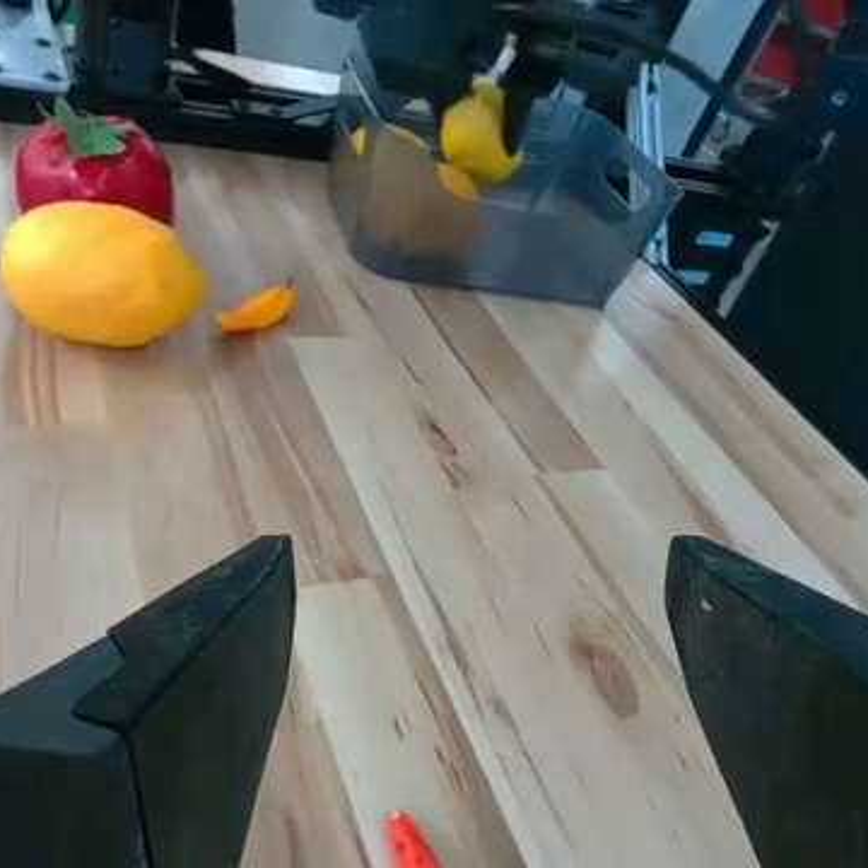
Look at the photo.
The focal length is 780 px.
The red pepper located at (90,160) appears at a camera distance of 33.0 centimeters.
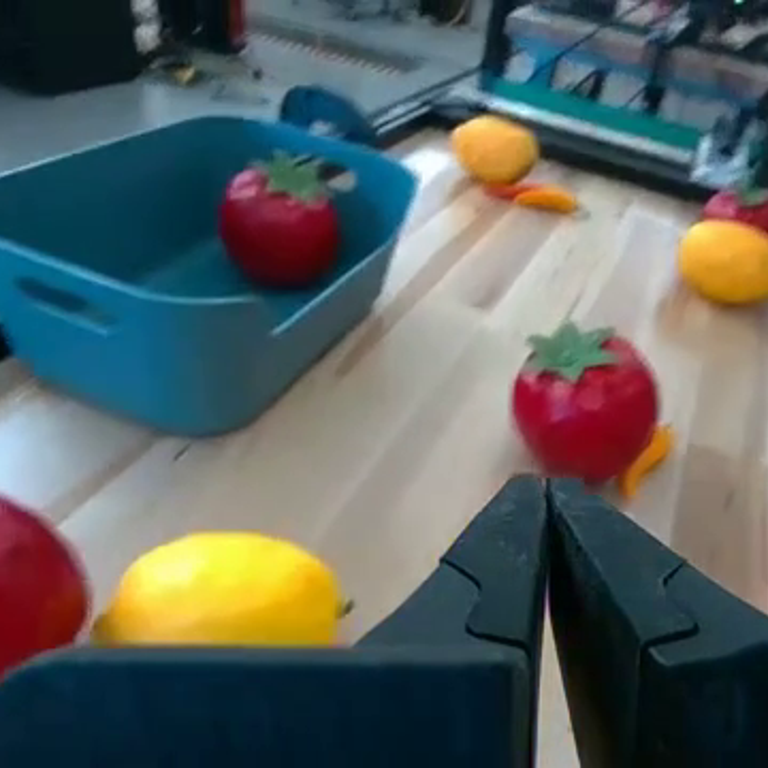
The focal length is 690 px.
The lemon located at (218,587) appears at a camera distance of 19.7 centimeters.
